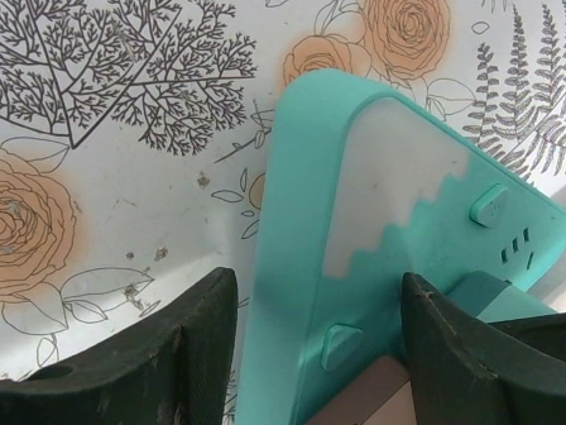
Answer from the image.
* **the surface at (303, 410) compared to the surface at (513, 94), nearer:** surface at (303, 410)
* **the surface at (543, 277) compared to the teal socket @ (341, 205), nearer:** teal socket @ (341, 205)
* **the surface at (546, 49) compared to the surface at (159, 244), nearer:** surface at (159, 244)
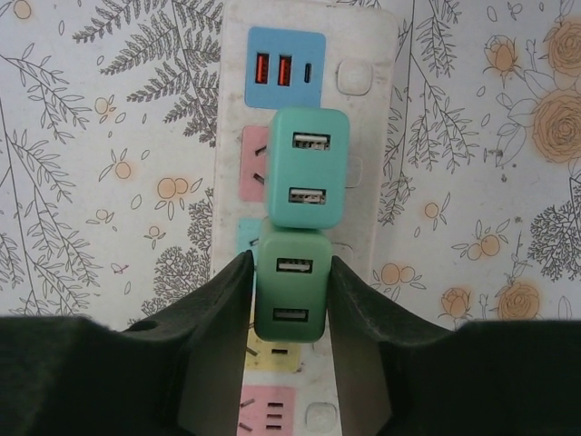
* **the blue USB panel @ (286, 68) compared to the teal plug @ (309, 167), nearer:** teal plug
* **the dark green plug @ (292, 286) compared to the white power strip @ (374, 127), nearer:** dark green plug
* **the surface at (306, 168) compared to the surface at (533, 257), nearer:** surface at (306, 168)
